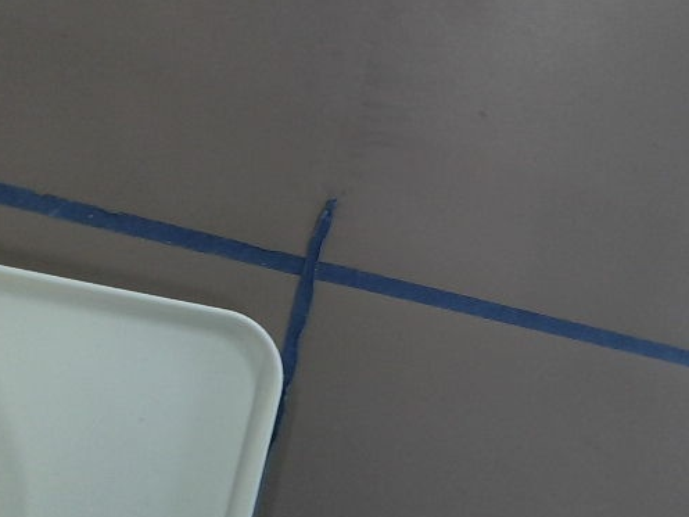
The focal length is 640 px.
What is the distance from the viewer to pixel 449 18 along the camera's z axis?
369 millimetres

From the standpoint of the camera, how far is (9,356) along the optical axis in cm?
30.3

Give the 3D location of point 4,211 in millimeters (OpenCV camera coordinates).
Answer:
(-157, -22, 307)

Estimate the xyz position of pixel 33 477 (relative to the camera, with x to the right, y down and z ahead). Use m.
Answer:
(-0.140, 0.099, 0.303)

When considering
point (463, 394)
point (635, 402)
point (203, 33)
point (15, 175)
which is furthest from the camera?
point (635, 402)

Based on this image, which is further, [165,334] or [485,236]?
[485,236]

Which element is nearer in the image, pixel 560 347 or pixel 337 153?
pixel 337 153

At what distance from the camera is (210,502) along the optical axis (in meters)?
0.321

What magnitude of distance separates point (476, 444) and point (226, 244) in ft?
0.577

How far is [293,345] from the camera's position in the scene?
337 millimetres

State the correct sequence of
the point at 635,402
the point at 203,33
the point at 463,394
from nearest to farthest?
the point at 203,33
the point at 463,394
the point at 635,402

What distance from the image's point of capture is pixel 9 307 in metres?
0.304

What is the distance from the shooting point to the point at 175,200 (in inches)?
12.84

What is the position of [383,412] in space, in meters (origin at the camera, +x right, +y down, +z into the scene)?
(0.021, 0.082, 0.347)

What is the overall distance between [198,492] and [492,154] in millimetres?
240

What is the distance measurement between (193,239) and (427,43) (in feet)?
0.562

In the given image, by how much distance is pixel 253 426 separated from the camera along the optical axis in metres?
0.326

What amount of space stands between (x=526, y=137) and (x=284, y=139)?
14.5 cm

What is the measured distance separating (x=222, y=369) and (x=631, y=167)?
275mm

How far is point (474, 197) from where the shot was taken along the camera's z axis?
367 millimetres

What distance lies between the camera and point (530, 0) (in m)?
0.383

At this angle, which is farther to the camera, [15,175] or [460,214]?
[460,214]

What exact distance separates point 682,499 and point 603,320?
0.407ft
